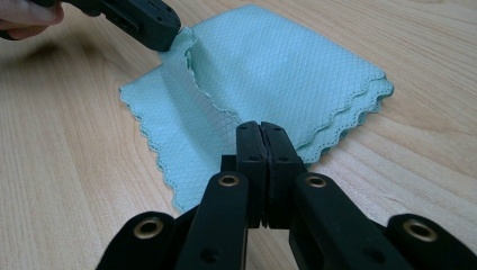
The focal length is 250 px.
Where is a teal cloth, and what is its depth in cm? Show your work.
Position in the image: (251, 68)
Edges: (149, 145), (343, 48)
Apparent span = √((343 − 149)² + (145 − 48)²) = 217 px
Real span ≈ 12.5 cm
Depth = focal length × real span / apparent span = 250 × 12.5 / 217 = 14.4 cm
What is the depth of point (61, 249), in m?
0.119
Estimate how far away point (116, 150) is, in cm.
14.7
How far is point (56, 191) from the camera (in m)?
0.137
